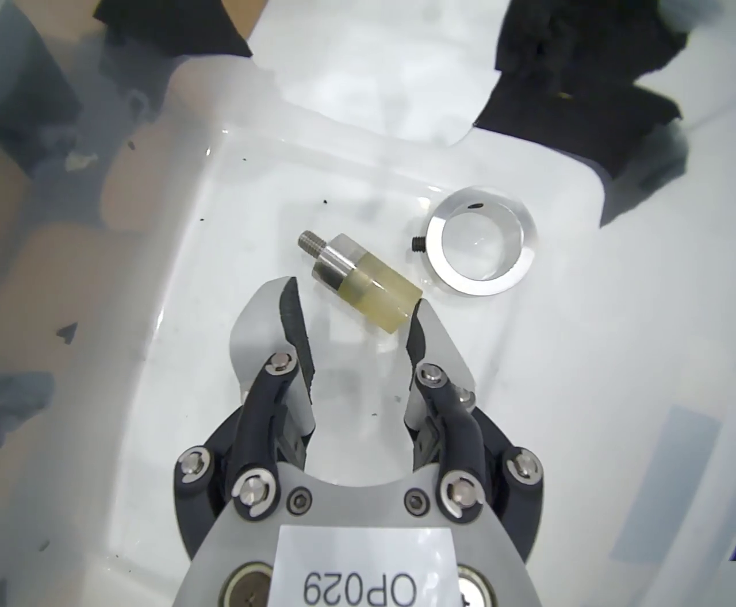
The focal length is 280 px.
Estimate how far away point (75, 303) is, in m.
0.10
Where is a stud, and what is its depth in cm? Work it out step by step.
Location: (363, 283)
Edge pixels: (339, 297), (371, 254)
Apparent size = sqrt((371 - 339)^2 + (297 - 254)^2) = 54 px
Physical size: about 2.4 cm
Depth = focal length * physical size / apparent size = 280 * 2.4 / 54 = 12.4 cm
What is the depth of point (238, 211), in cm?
14.0
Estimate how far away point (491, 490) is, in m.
0.07
